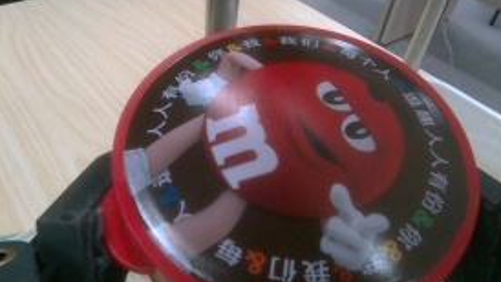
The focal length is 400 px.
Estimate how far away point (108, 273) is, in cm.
7.4
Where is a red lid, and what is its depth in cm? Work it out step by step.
Position in the image: (295, 200)
Endpoints: (114, 158), (477, 200)
Apparent size = √((477 - 114)² + (200 - 158)²) = 365 px
True size ≈ 6.6 cm
Depth = focal length × true size / apparent size = 400 × 6.6 / 365 = 7.2 cm
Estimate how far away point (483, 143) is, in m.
0.279
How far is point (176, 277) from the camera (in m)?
0.061
